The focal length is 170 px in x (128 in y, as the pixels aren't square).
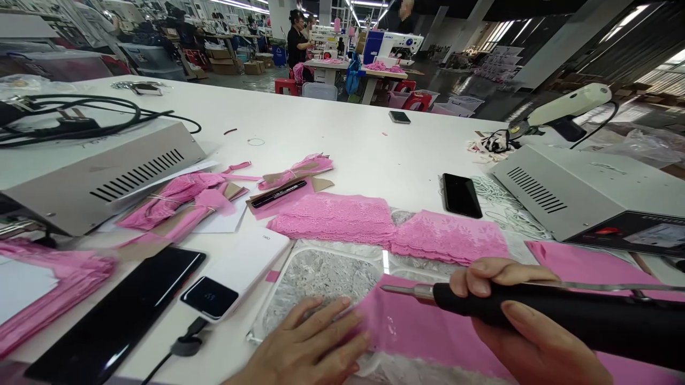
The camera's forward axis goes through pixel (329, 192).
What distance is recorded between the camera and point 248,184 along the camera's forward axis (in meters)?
0.39

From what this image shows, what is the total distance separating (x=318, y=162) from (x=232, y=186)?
8.17 inches

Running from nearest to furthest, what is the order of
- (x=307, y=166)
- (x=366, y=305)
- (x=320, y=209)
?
(x=366, y=305) < (x=320, y=209) < (x=307, y=166)

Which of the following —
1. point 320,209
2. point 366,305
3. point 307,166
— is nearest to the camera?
point 366,305

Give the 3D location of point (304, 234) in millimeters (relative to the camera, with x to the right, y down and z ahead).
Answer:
(-43, 94, 285)

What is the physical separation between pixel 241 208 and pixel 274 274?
172 mm

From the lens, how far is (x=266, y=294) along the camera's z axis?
9.10 inches

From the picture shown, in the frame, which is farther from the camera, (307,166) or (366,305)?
(307,166)

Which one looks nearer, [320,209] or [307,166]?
[320,209]

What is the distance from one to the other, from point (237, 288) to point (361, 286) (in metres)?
0.17

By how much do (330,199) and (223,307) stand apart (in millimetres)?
243

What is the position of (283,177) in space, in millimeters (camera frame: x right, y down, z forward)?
(-103, -45, 371)

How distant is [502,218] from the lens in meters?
0.40

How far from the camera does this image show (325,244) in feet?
0.93

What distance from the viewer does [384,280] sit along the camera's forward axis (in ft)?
0.82

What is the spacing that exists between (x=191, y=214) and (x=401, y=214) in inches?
15.32

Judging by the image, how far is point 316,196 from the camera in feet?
1.11

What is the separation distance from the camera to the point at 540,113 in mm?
620

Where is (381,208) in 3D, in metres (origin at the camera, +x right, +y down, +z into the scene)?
(0.100, 0.041, 0.326)

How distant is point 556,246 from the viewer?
30.5 centimetres

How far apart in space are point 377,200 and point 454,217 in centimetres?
15.3

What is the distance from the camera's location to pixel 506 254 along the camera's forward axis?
0.961 ft
